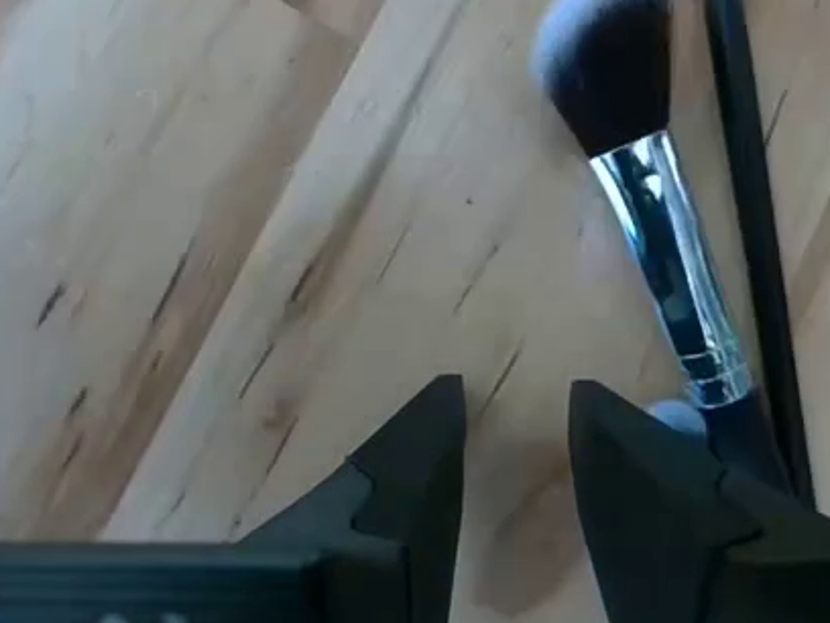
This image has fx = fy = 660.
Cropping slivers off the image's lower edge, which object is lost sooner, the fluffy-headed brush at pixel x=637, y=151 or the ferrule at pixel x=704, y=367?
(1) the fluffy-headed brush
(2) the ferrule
(2)
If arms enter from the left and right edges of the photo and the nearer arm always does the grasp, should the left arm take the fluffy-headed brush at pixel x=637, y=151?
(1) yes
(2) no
(2)
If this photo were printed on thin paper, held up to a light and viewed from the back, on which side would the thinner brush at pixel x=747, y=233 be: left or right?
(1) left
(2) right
(1)
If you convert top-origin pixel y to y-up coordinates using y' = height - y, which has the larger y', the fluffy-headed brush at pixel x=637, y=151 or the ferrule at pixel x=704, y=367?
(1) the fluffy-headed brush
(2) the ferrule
(1)
